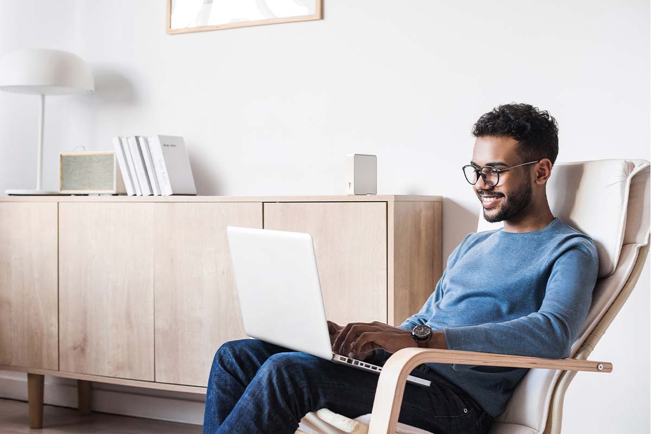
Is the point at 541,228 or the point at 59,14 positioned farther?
the point at 59,14

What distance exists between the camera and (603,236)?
5.46 ft

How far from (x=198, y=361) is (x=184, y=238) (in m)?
0.45

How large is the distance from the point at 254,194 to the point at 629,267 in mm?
1607

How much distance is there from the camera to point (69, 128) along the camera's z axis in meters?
3.21

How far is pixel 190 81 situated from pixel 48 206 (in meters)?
0.77

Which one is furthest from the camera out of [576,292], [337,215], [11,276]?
[11,276]

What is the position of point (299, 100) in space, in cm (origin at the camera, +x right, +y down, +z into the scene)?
(-10, -46, 280)

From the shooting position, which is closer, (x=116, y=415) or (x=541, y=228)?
(x=541, y=228)

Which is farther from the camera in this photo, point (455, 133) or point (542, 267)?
point (455, 133)

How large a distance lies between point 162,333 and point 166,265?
10.0 inches

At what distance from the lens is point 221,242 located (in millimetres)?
2521

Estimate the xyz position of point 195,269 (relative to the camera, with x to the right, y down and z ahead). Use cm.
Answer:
(-47, 19, 257)

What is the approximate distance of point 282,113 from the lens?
2832 mm

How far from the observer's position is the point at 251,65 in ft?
9.46

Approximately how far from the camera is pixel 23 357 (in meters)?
2.85

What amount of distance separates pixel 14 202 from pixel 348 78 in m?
1.42

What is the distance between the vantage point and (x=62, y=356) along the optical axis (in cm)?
278

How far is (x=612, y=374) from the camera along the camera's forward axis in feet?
7.74

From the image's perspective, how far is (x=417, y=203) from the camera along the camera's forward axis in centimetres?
238

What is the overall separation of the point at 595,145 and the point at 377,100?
792 mm

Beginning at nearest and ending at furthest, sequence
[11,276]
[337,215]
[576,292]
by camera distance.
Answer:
[576,292]
[337,215]
[11,276]

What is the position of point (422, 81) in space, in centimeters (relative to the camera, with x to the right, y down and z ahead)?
(35, -50, 260)
